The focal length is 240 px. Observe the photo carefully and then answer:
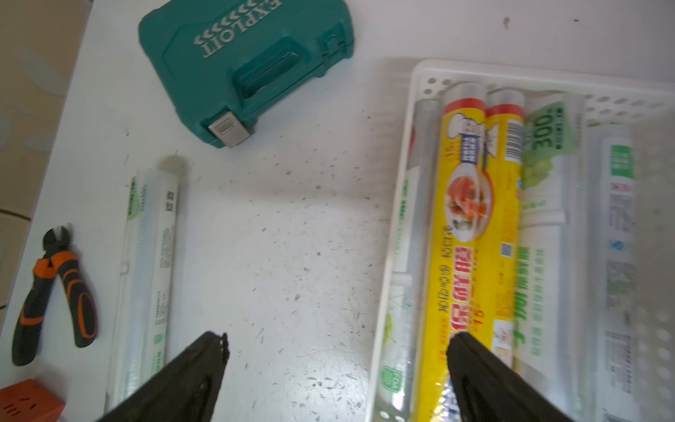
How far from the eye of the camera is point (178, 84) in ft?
0.95

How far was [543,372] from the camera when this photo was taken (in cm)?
19.2

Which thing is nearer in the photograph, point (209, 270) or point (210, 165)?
point (209, 270)

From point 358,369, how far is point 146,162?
0.39 m

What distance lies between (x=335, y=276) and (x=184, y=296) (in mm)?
193

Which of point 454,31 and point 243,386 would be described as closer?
point 243,386

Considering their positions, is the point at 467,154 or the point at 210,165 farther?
the point at 210,165

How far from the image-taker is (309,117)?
1.077 ft

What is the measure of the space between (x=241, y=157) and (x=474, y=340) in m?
0.32

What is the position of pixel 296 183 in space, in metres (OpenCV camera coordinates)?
(-0.055, -0.034, 0.313)

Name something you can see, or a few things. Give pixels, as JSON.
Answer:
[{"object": "pliers", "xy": [54, 261]}]

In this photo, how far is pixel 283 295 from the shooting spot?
0.950ft

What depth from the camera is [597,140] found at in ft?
0.81

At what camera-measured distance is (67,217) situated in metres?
0.33

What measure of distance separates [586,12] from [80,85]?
75.2cm

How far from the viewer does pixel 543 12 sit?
0.33 meters

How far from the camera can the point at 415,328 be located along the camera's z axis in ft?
0.76

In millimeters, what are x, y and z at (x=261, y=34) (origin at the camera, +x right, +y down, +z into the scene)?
(-93, -204, 290)
